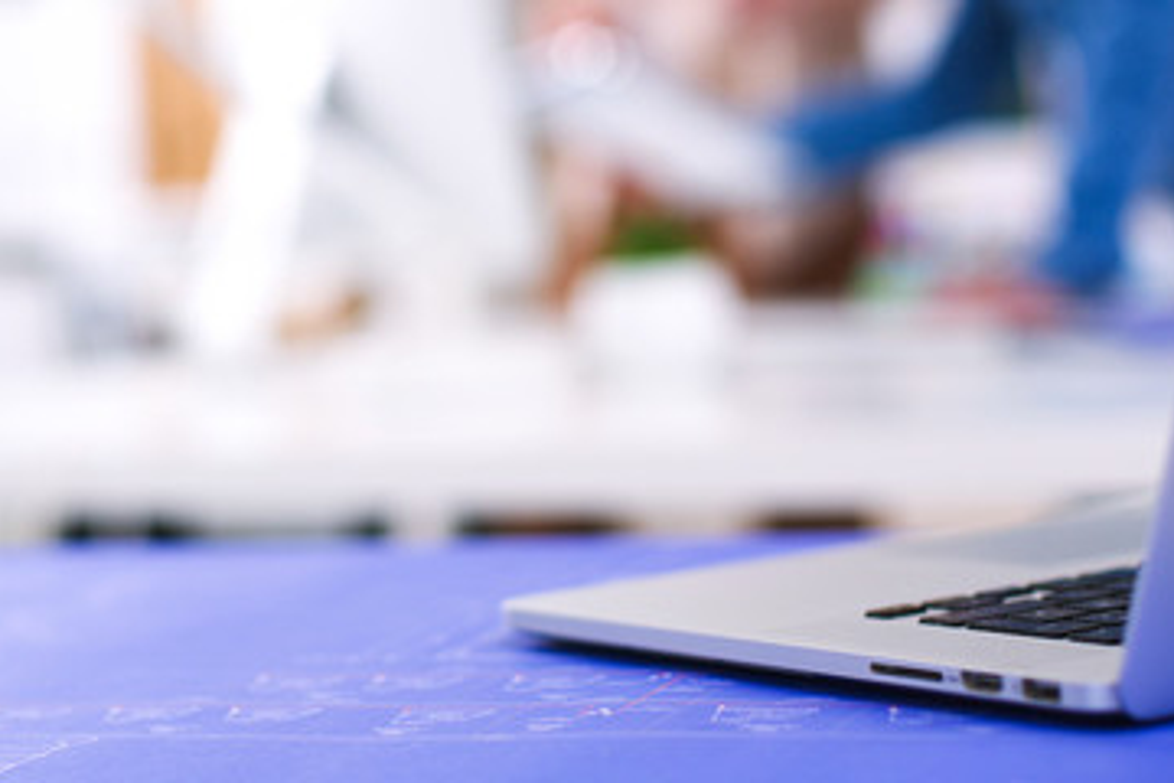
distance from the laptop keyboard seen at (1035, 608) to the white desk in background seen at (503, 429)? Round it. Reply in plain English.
It's about 1.3 m.
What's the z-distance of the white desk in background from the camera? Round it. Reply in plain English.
2.6 m or so.
